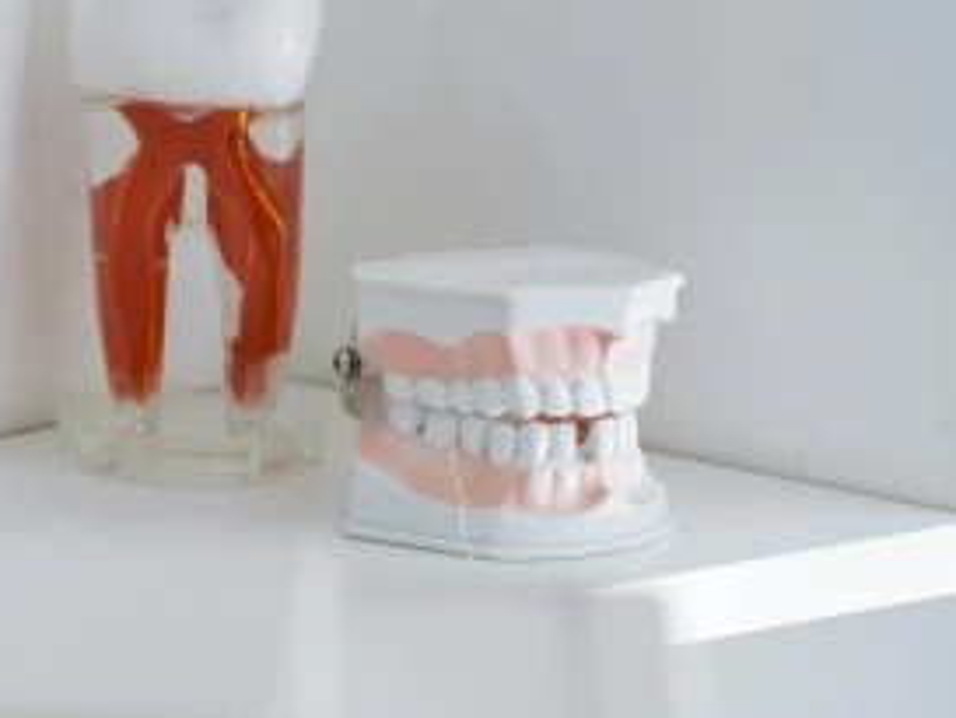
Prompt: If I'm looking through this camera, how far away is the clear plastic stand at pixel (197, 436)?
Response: approximately 129.4 centimeters

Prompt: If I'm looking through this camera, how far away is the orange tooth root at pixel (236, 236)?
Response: approximately 127.2 centimeters

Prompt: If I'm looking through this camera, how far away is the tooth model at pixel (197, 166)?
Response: approximately 126.9 centimeters

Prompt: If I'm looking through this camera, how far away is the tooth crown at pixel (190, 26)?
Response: approximately 125.0 centimeters

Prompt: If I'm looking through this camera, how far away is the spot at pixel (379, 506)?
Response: approximately 120.1 centimeters

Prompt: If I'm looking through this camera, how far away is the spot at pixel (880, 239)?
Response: approximately 123.6 centimeters

